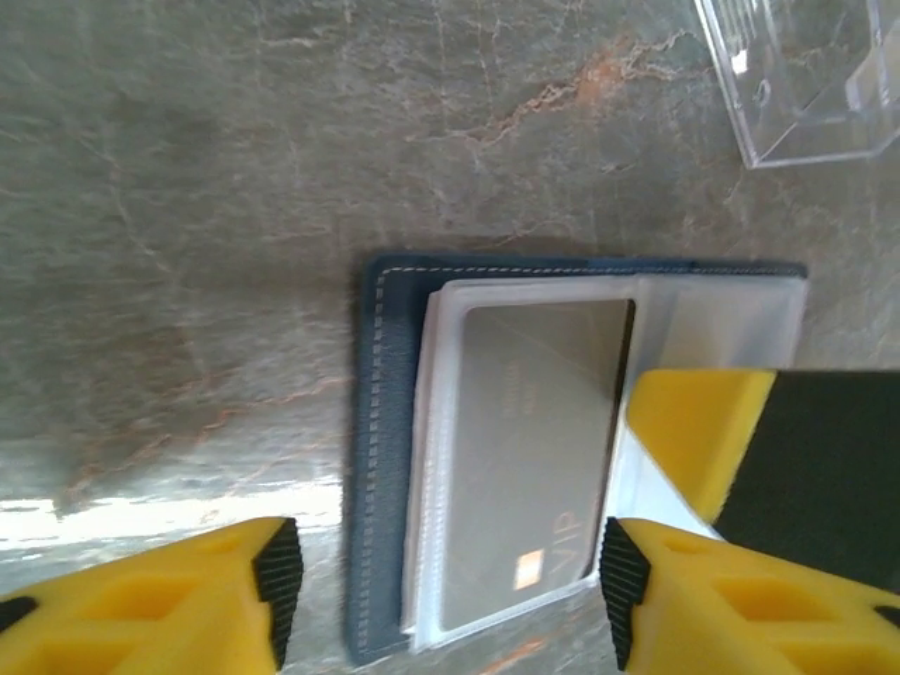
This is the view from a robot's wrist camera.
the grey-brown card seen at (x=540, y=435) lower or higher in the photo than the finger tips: higher
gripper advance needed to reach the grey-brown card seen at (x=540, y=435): 5 cm
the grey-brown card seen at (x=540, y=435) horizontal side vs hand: right
